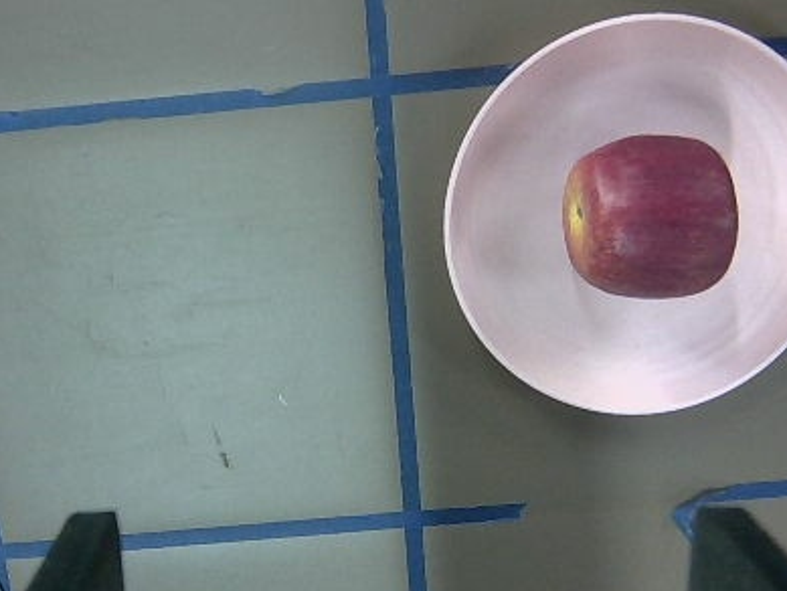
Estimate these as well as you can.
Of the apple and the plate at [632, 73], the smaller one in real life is the apple.
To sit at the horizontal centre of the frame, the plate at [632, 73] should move left.
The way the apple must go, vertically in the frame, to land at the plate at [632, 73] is up.
